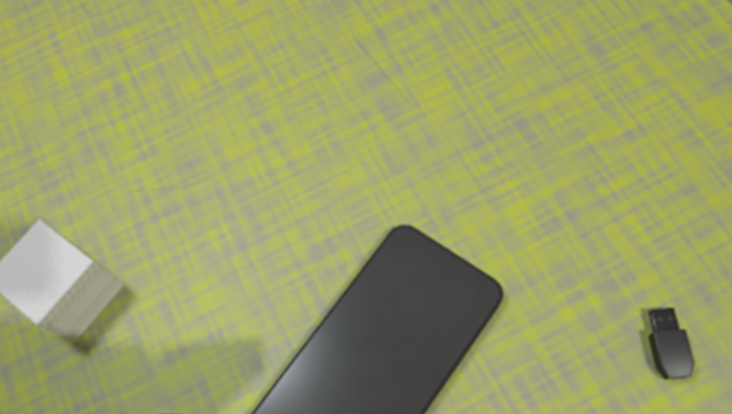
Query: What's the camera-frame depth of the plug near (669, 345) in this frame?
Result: 33.3 centimetres
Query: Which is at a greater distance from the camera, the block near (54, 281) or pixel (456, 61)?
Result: Pixel (456, 61)
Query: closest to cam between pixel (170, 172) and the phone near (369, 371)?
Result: The phone near (369, 371)
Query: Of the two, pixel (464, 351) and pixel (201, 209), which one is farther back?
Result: Pixel (201, 209)
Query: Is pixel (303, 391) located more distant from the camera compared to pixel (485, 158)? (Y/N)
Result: N
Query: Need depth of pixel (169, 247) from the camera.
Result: 38.5 centimetres
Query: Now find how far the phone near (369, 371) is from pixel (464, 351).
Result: 4.9 centimetres
